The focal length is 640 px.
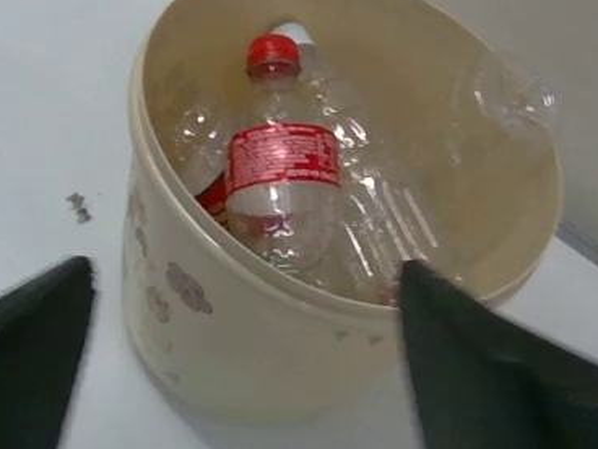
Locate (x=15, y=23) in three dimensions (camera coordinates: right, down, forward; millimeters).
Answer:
(-279, -197, 603)

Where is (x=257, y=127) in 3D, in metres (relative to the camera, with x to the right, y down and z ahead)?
(-0.022, -0.051, 0.335)

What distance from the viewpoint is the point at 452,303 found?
0.374 ft

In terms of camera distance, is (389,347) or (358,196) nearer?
(389,347)

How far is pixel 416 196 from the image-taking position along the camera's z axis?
366 mm

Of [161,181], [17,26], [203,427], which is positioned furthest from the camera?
[17,26]

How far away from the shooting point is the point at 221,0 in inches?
14.44

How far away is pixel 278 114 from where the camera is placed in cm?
34.0

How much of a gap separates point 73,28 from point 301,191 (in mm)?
419

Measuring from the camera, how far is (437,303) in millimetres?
116

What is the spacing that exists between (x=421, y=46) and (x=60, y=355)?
0.348 meters

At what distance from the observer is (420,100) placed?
16.98 inches

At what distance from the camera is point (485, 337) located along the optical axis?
0.319 feet

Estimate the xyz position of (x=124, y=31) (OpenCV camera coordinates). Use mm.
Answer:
(-181, -200, 644)

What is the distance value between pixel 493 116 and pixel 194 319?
0.215 meters

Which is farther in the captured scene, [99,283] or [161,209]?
[99,283]

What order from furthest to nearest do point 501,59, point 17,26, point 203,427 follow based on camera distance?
point 17,26
point 203,427
point 501,59

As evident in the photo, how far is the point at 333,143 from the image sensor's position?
346 millimetres

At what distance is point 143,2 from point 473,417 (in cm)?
66.8

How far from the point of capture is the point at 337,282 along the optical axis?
337 millimetres

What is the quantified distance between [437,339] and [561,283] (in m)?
0.591

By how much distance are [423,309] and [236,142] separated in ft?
0.740
